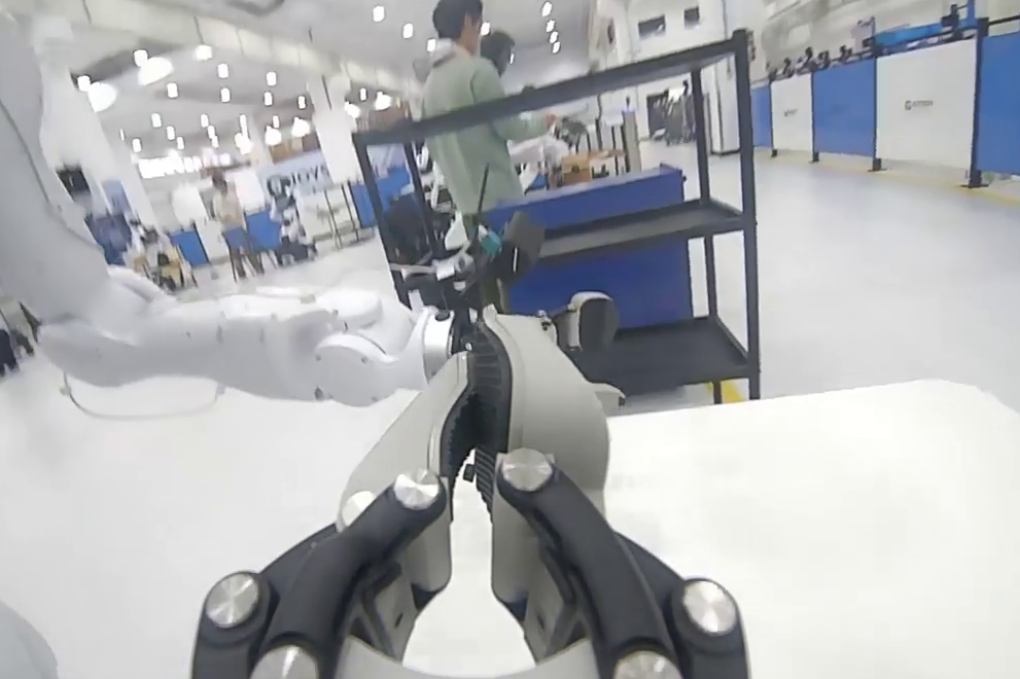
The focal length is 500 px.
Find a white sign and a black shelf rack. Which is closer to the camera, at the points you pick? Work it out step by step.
White sign: at (927, 86), depth ~ 354.8 cm
Black shelf rack: at (695, 351), depth ~ 129.8 cm
Comparison: 129.8 < 354.8
Closer to the camera: black shelf rack
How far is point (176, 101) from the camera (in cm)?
533.0
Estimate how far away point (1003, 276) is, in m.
2.192
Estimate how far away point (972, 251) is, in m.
2.523
